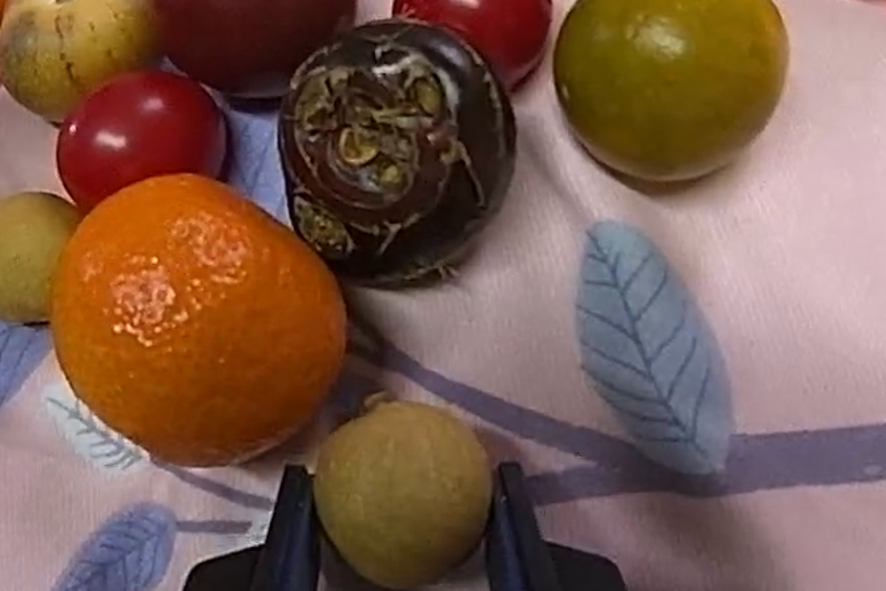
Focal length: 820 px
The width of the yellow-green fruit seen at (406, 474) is 1.0in.
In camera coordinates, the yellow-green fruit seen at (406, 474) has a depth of 4.1in.
